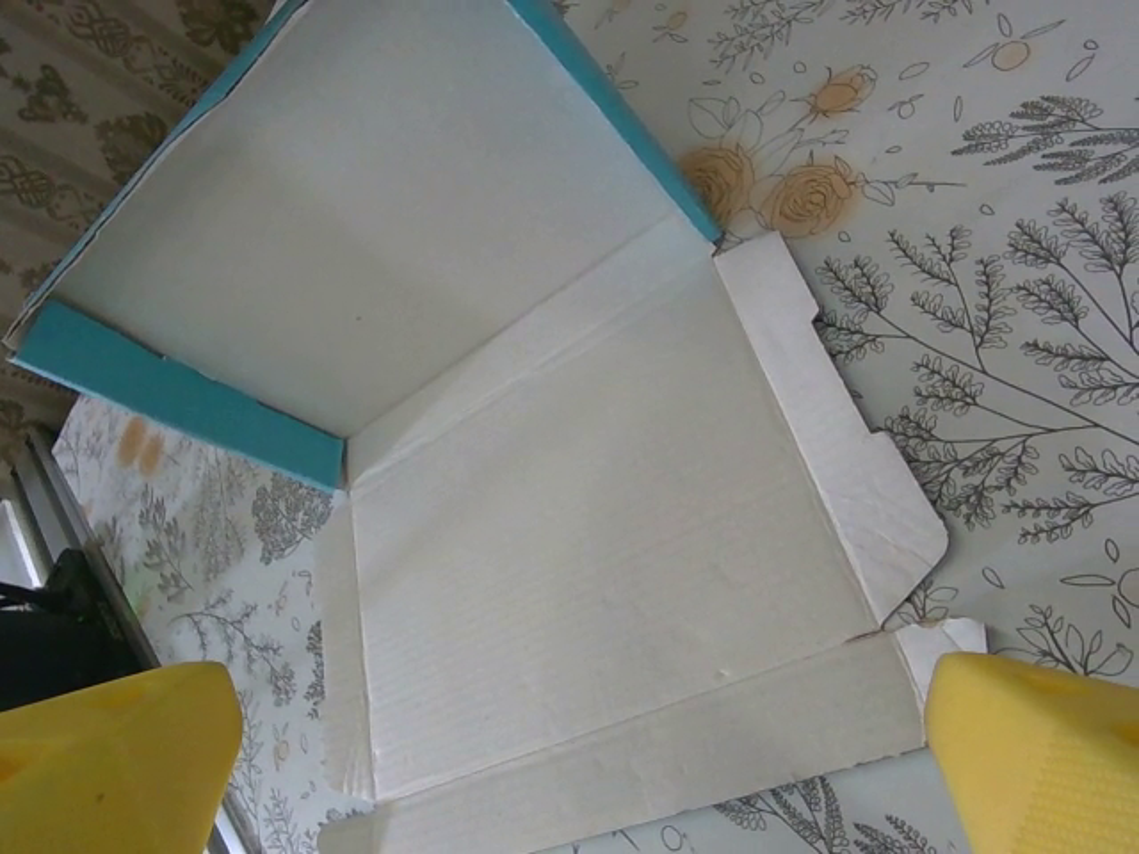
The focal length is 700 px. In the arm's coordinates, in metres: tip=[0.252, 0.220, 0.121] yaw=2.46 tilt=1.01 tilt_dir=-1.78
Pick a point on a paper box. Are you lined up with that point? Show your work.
Paper box: pixel (623, 547)
Spot straight below the gripper: (829, 705)
Offset right in the picture ≈ -0.057 m
Offset up in the picture ≈ 0.049 m
Picture right, in the arm's axes = (cos(yaw), sin(yaw)) = (cos(2.46), sin(2.46)) = (-0.777, 0.630)
Picture up, in the arm's axes = (-sin(yaw), cos(yaw)) = (-0.630, -0.777)
Move = offset right × picture right + offset up × picture up = -0.057 × (-0.777, 0.630) + 0.049 × (-0.630, -0.777) = (0.013, -0.074) m
Target = tip + move = (0.252, 0.220) + (0.013, -0.074) = (0.265, 0.146) m
Distance to move = √(0.013² + (-0.074)²) = 0.075 m
Lined up (within 0.02 m)? 0.075 ≥ 0.02, so no
